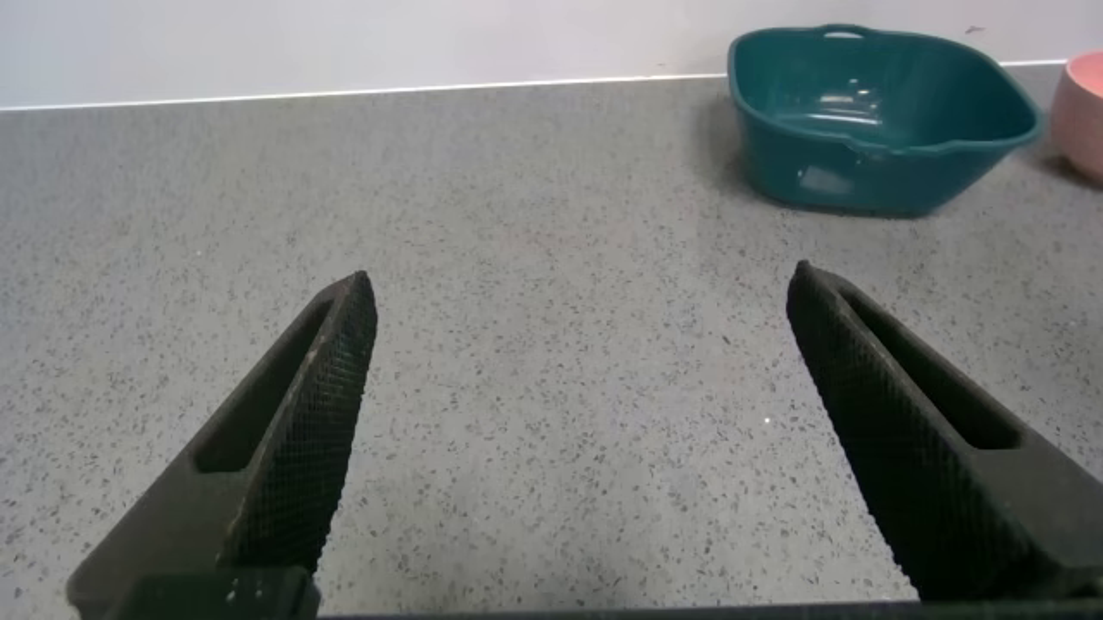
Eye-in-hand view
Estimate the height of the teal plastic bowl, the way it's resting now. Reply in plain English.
In this pose, the height of the teal plastic bowl is 7.6 centimetres.

